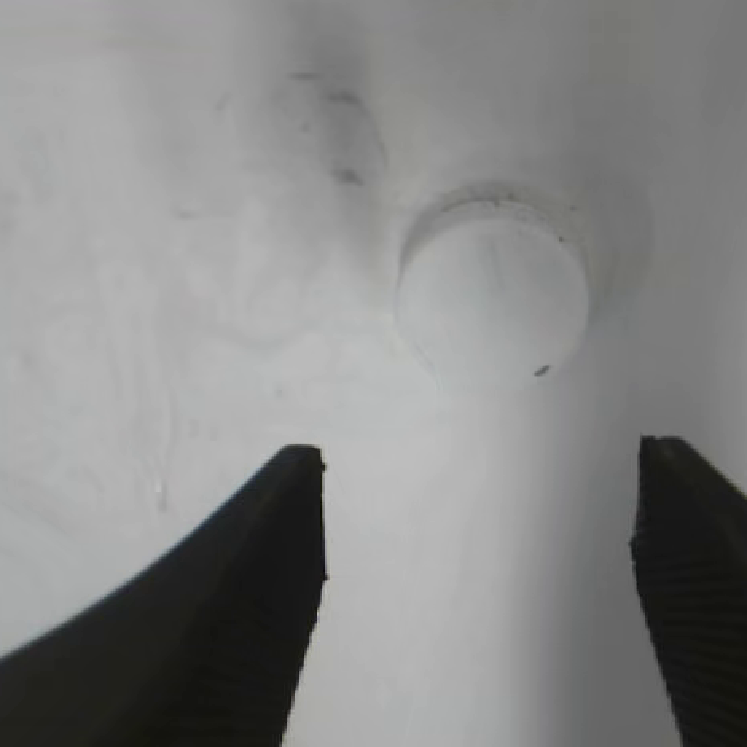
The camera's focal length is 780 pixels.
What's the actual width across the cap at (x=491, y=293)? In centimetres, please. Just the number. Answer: 3.9
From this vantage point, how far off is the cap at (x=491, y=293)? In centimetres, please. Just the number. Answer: 16.0
